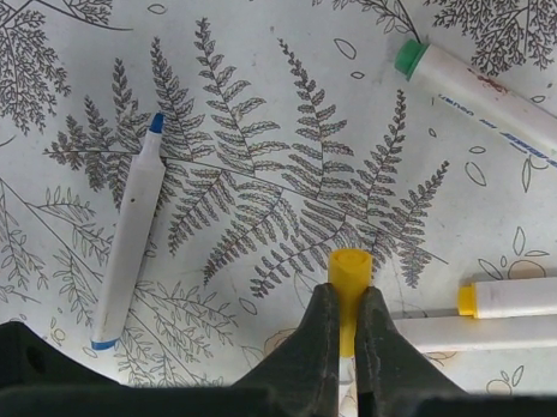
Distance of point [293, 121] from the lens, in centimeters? 18.5 cm, roughly.
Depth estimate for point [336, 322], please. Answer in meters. Around 0.111 m.
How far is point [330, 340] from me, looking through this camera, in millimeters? It's about 99 mm away.
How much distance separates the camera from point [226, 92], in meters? 0.190 m, roughly.
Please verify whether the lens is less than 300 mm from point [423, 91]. yes
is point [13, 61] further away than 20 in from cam no
